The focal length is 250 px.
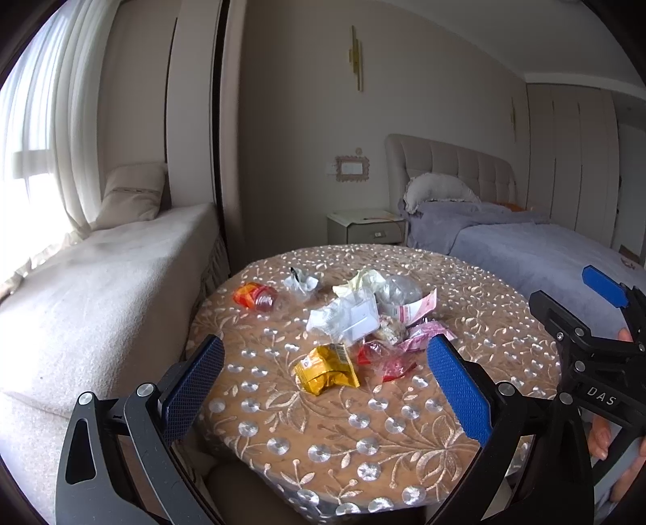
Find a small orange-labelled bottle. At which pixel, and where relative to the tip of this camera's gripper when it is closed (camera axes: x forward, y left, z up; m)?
[256,296], offset (0.317, 0.125, -0.014)

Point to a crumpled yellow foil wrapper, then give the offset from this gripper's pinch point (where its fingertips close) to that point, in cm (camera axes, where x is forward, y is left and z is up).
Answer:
[327, 370], offset (15.9, -0.4, -8.9)

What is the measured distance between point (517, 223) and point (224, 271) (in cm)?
201.6

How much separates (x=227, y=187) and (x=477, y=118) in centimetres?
253.3

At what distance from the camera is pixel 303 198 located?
1735mm

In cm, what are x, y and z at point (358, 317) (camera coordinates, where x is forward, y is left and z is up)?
(39.5, -5.5, -7.7)

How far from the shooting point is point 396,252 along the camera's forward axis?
2.552 ft

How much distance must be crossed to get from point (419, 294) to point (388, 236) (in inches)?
50.60

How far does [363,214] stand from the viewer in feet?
5.657

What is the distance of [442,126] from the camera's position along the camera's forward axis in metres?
1.822

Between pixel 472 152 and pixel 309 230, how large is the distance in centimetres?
183.0

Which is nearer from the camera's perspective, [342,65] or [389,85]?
[342,65]

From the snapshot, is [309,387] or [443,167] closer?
[309,387]

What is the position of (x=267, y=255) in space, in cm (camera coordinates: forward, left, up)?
(179.2, 41.9, 10.2)

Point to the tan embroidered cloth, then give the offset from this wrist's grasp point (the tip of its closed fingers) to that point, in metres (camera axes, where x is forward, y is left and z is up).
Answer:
(404, 436), offset (0.098, -0.092, -0.157)

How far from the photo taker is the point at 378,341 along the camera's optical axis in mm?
333

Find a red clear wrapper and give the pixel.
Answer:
(382, 360)

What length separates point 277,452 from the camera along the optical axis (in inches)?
8.41

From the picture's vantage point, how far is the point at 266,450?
0.706ft

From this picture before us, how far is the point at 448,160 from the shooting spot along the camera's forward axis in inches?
73.82

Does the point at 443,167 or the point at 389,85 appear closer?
the point at 389,85
